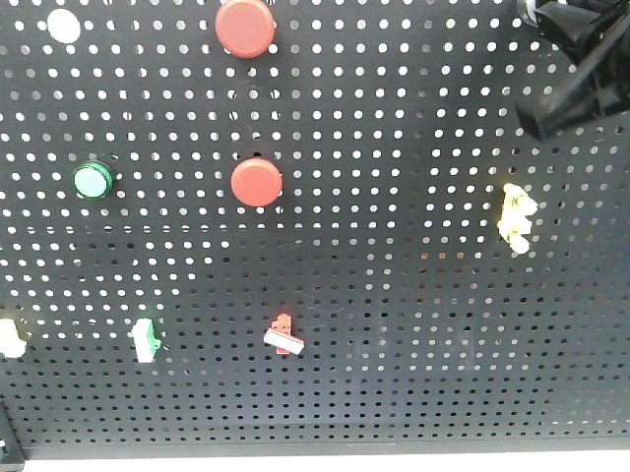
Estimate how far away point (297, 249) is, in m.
0.420
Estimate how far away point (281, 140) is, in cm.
37.8
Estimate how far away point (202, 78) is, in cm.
35.5
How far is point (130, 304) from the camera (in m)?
0.440
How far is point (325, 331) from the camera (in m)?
0.460
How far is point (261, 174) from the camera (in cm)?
36.4
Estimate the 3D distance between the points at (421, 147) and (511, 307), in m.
0.183
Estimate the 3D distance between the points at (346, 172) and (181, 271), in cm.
16.9
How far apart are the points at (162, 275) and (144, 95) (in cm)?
15.5
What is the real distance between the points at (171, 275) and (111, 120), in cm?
13.9
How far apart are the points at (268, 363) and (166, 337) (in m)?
0.100
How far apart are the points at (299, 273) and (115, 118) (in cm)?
19.5
